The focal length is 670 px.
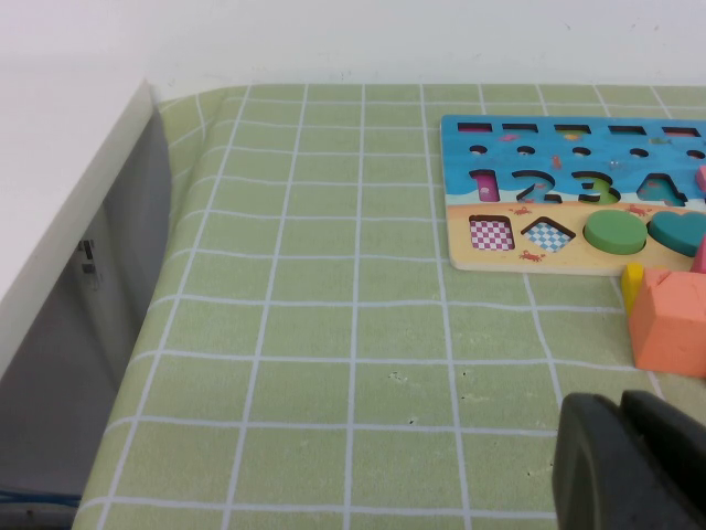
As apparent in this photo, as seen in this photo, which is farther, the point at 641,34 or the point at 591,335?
the point at 641,34

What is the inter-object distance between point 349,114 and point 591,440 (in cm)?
48.3

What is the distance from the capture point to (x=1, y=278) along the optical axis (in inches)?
14.89

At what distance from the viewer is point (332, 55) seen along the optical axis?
592mm

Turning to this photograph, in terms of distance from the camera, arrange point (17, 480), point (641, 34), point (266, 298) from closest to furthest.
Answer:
point (266, 298) < point (641, 34) < point (17, 480)

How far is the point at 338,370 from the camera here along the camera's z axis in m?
0.33

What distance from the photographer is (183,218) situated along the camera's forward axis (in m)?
0.43

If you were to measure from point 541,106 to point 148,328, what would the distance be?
37.5 cm

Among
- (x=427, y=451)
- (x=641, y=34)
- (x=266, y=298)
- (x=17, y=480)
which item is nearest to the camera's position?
(x=427, y=451)

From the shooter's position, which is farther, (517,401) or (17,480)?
(17,480)

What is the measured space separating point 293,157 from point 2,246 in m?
0.20

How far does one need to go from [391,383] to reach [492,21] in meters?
0.38

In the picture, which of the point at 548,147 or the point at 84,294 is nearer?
the point at 548,147

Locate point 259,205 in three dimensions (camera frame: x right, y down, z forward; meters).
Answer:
(-0.064, -0.044, 0.445)

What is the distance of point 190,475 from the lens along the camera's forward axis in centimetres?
28.4

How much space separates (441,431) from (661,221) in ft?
0.69

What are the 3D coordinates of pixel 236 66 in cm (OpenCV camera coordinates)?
(-10.6, -18.2, 60.1)

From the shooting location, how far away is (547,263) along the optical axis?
39.5cm

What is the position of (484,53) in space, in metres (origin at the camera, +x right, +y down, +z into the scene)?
(0.113, -0.190, 0.589)

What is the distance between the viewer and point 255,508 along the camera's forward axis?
0.894ft

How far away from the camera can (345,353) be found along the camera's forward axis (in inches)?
13.39

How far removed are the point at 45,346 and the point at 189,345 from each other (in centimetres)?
39.6

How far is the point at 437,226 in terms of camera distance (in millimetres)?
427
